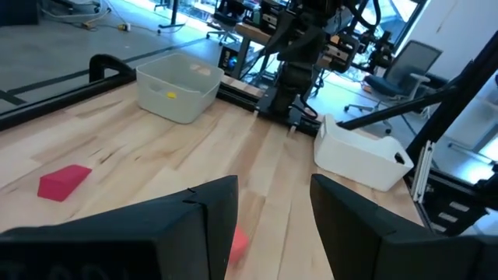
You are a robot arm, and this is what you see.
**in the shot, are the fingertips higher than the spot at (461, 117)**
No

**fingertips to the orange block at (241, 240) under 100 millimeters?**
No

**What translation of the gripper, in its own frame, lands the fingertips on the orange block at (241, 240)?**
Left: 23 millimeters; down: 164 millimeters; forward: 153 millimeters

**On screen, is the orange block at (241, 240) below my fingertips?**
Yes

